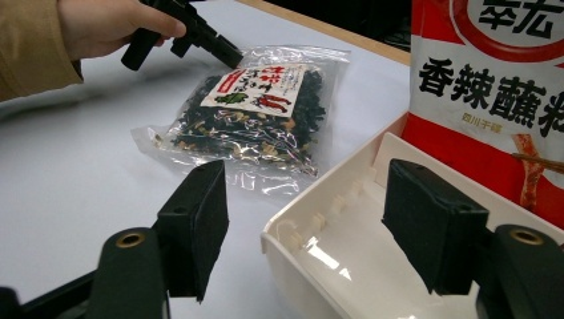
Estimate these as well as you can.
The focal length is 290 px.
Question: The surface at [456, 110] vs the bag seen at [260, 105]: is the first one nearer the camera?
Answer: yes

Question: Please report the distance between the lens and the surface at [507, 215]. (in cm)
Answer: ~18 cm

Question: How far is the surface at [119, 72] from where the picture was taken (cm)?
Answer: ~42 cm

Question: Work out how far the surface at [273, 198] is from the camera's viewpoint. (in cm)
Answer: ~26 cm

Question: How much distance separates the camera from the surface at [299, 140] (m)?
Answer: ~0.29 m

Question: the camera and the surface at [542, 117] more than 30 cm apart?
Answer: no

